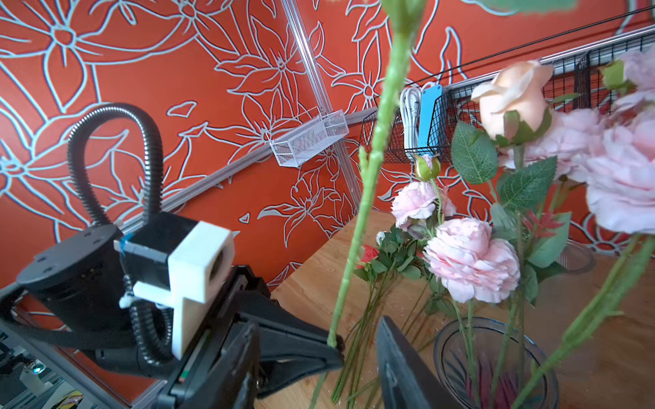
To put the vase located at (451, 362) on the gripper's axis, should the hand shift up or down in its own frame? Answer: down
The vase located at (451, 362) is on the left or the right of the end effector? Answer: right
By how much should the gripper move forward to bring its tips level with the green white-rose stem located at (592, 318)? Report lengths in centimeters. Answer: 5.4 cm
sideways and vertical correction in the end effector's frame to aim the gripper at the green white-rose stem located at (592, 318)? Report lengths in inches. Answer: right by 8.3 in, down by 2.7 in
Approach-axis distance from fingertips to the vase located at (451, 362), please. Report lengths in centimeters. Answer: 9.0 cm
